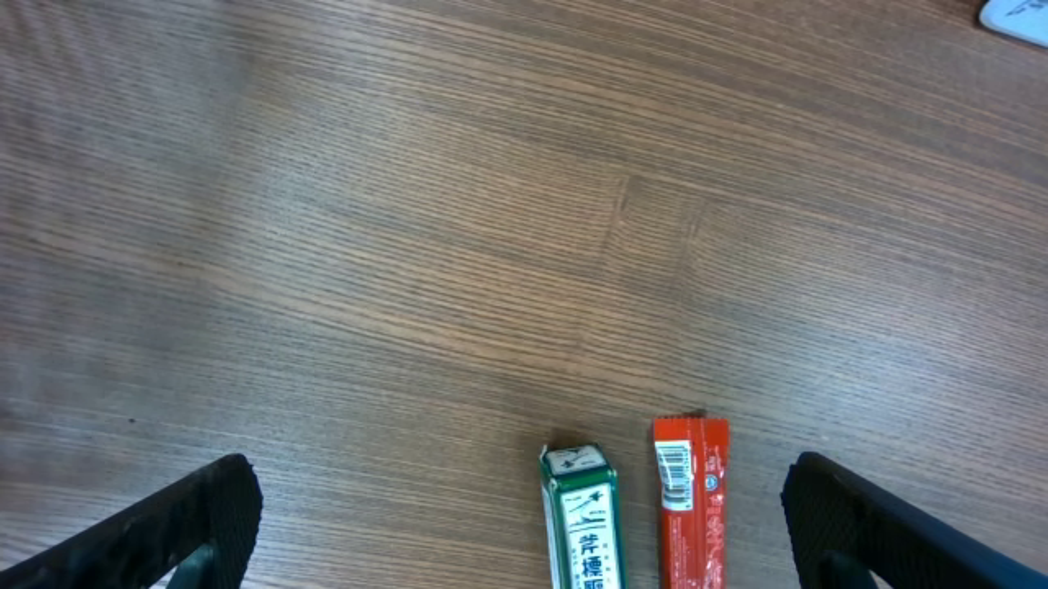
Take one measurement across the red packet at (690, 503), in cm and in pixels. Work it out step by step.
Physical size ≈ 3.0 cm
Opposite edges: (662, 503), (724, 503)
Apparent size = 724 - 662 = 62 px
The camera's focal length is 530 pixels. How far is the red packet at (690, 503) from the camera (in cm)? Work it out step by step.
Depth = focal length × physical size / apparent size = 530 × 3.0 / 62 = 25.6 cm
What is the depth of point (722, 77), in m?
0.24
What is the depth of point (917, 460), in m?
0.27
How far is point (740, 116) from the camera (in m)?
0.24
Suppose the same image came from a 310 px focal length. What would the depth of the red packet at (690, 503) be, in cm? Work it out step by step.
Depth = focal length × physical size / apparent size = 310 × 3.0 / 62 = 15.0 cm
